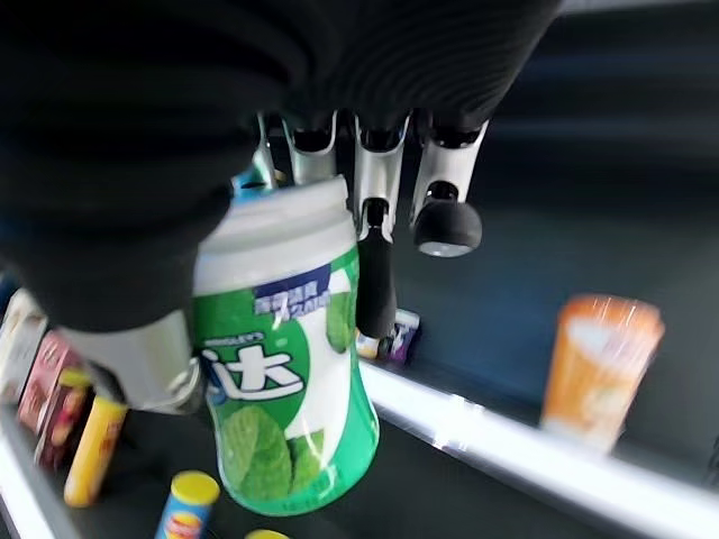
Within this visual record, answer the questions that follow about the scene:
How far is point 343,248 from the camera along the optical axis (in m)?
0.095

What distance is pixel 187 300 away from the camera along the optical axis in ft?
0.241

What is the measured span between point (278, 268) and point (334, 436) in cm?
5.5

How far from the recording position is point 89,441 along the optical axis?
542 mm

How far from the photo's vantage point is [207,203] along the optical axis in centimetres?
6.1

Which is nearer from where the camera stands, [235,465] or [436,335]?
[235,465]

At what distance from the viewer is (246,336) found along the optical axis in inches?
3.48

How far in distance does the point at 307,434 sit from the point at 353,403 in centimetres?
1.7

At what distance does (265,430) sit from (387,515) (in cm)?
50.7

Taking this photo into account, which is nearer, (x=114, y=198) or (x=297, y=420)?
(x=114, y=198)

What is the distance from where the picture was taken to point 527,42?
0.060 metres

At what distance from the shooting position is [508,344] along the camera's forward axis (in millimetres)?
525

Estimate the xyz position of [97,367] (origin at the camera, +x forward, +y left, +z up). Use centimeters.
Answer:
(7.3, 5.0, -1.6)

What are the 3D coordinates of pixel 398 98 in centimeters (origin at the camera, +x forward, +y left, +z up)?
(7.0, -1.1, 3.8)

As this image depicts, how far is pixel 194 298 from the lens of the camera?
0.082 m
